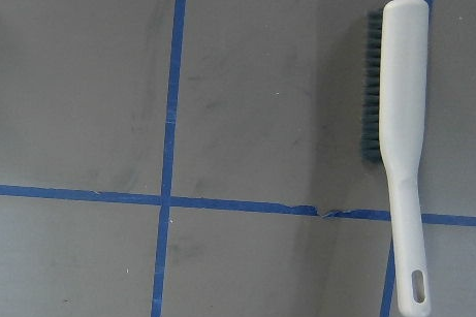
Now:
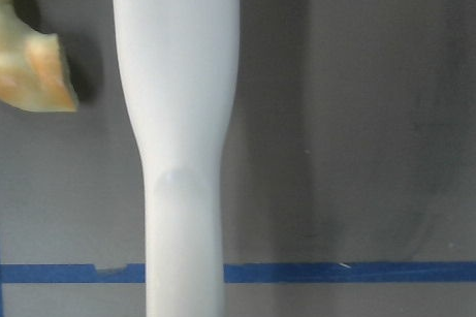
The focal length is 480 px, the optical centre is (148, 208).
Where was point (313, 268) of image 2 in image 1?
[81, 193]
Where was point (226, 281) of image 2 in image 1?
[38, 196]
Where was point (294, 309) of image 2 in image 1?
[72, 213]
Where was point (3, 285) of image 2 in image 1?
out of view
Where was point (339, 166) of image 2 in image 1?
[95, 144]
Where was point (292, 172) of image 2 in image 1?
[73, 145]
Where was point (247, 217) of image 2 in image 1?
[50, 165]
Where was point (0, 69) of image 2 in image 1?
out of view
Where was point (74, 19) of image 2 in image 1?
out of view
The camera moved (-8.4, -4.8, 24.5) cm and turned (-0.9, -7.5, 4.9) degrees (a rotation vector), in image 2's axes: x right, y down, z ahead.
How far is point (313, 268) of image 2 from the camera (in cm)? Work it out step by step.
In image 1: (81, 193)
Lens distortion: small
Without the rotation = (81, 193) rotated by (0.9, 7.5, -4.9) degrees = (143, 189)
Parallax in x = 143 - 313 = -170 px
Pixels from centre = 143 - 148 = -5 px
Depth = (focal length * move right - pixels from centre * move ahead) / parallax = (480 * (-8.4) - (-5) * 24.5) / (-170) = (-4032 - (-122.5)) / (-170) = -3909.5 / (-170) = 23.0 cm
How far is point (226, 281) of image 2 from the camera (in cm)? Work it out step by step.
In image 1: (38, 196)
Lens distortion: small
Without the rotation = (38, 196) rotated by (0.9, 7.5, -4.9) degrees = (102, 195)
Parallax in x = 102 - 226 = -124 px
Pixels from centre = 102 - 148 = -46 px
Depth = (focal length * move right - pixels from centre * move ahead) / parallax = (480 * (-8.4) - (-46) * 24.5) / (-124) = (-4032 - (-1127)) / (-124) = -2905 / (-124) = 23.4 cm
